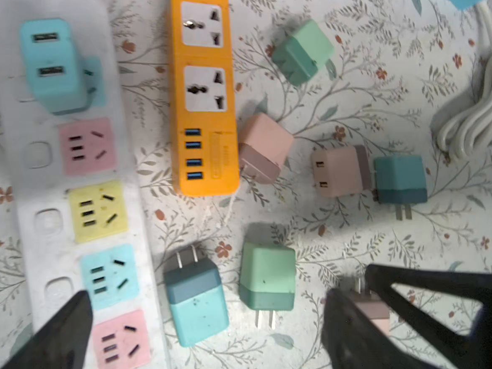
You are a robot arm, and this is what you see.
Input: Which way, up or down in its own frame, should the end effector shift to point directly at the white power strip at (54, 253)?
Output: Down.
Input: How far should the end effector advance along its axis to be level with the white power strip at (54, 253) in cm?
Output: ~7.1 centimetres.
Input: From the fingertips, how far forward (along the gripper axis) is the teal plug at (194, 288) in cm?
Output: ~7.8 centimetres.
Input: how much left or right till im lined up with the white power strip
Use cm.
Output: Left by 9.8 centimetres.
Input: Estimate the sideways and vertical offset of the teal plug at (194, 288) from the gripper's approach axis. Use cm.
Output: Left by 0.9 centimetres, then down by 9.5 centimetres.
